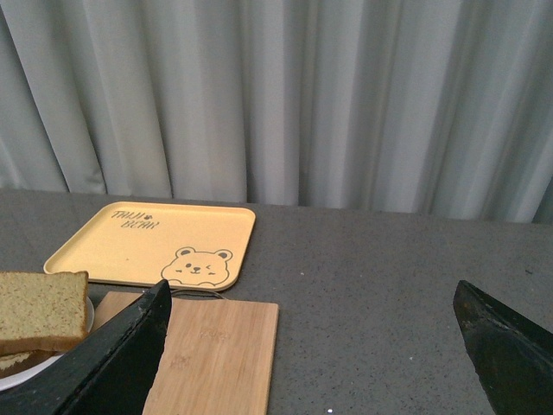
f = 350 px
Prompt: what is distance of the surface at column 455, row 176 to the camera
Use cm. No need to be exact.
Response: The range from the camera to the surface at column 455, row 176 is 68 cm.

Prompt: what is distance of the surface at column 233, row 304 to the camera
Use cm. No need to be exact.
Response: The range from the camera to the surface at column 233, row 304 is 45 cm.

Prompt: what is distance of the surface at column 409, row 140 to the camera
Use cm. No need to be exact.
Response: The range from the camera to the surface at column 409, row 140 is 64 cm.

Prompt: what is distance of the surface at column 208, row 105 to the camera
Use cm. No need to be exact.
Response: The range from the camera to the surface at column 208, row 105 is 61 cm.

Prompt: what is distance of the surface at column 534, row 41 to the camera
Use cm. No need to be exact.
Response: The range from the camera to the surface at column 534, row 41 is 53 cm.

Prompt: what is distance of the surface at column 45, row 322 to the camera
Use cm. No need to be exact.
Response: The range from the camera to the surface at column 45, row 322 is 37 cm.

